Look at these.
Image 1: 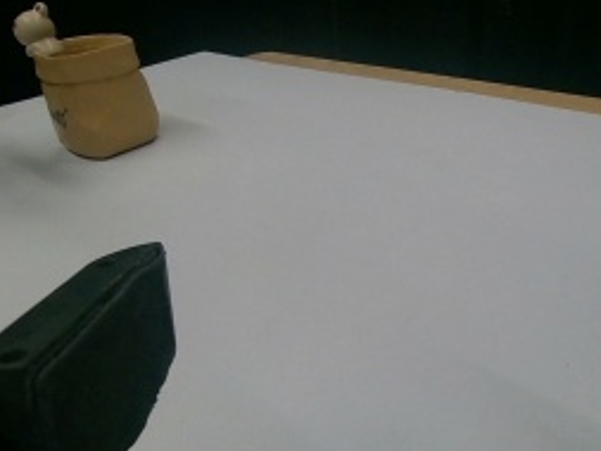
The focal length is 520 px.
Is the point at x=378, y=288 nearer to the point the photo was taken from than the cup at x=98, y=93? yes
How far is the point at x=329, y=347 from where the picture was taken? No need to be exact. about 8 inches
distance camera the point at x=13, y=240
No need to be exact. about 12 inches
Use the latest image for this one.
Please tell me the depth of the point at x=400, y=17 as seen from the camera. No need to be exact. about 59 inches
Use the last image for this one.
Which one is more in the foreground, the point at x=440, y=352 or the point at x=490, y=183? the point at x=440, y=352
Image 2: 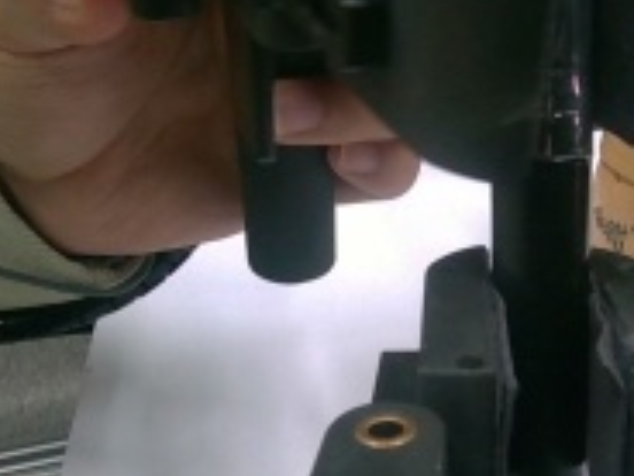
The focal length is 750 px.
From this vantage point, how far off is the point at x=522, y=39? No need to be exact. about 3 inches
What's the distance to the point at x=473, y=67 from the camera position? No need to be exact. about 3 inches
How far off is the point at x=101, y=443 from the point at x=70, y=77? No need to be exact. about 6 inches
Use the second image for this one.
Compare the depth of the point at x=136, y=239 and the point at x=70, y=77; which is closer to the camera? the point at x=70, y=77
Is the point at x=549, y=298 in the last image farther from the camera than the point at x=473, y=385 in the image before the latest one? no
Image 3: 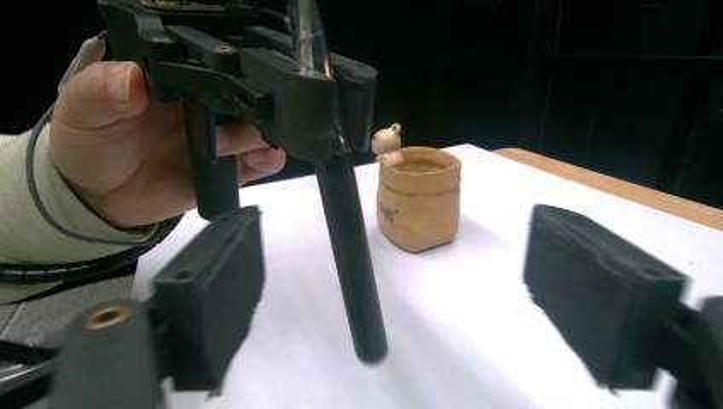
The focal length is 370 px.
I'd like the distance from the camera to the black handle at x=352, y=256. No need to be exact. about 5 inches
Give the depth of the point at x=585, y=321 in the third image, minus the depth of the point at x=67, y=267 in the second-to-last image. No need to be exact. -6 inches
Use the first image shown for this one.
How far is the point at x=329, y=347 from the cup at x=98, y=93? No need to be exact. about 11 inches
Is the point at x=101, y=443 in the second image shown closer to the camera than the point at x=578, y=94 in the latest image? yes
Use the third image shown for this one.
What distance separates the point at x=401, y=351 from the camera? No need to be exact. about 9 inches
